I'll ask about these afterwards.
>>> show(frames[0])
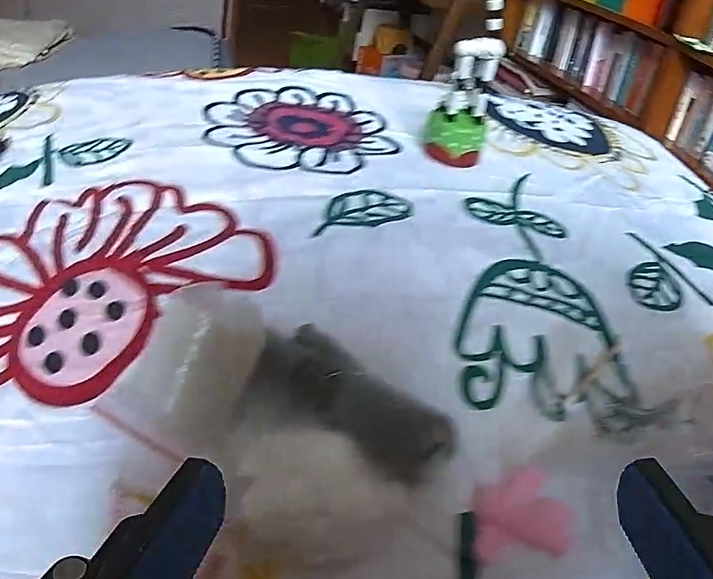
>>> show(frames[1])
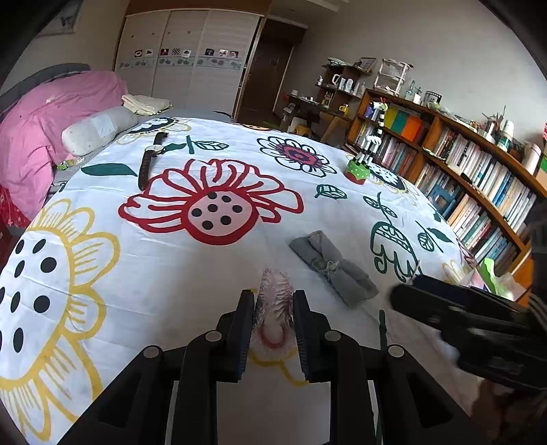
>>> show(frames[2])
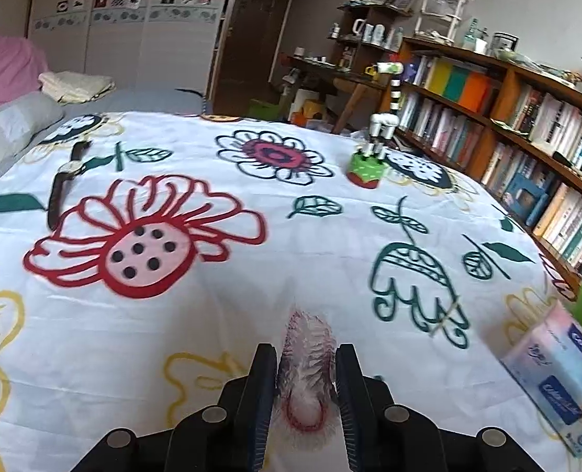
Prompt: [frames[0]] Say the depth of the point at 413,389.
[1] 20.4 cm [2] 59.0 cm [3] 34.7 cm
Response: [1] 20.4 cm

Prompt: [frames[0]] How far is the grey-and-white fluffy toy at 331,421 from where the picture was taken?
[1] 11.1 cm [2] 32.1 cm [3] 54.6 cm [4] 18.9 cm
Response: [4] 18.9 cm

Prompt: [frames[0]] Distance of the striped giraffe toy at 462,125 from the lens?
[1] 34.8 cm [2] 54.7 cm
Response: [1] 34.8 cm

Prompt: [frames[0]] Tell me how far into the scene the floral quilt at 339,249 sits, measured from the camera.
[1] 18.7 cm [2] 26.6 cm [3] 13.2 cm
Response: [2] 26.6 cm

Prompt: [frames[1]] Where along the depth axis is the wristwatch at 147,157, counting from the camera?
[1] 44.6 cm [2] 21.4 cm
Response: [2] 21.4 cm

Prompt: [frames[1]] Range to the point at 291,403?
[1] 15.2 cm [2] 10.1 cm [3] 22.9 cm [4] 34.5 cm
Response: [2] 10.1 cm

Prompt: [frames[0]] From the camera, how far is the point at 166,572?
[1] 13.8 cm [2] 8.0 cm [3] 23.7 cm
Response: [2] 8.0 cm

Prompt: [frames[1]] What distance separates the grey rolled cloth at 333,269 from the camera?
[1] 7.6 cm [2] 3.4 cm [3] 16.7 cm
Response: [3] 16.7 cm

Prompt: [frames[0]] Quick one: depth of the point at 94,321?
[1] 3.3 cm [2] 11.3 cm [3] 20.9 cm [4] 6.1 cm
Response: [3] 20.9 cm

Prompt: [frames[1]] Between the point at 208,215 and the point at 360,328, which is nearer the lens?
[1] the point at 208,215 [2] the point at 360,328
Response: [2] the point at 360,328

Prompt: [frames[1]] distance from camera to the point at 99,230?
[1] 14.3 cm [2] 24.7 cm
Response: [1] 14.3 cm

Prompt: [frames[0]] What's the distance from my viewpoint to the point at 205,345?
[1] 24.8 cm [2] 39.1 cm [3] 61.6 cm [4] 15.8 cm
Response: [4] 15.8 cm

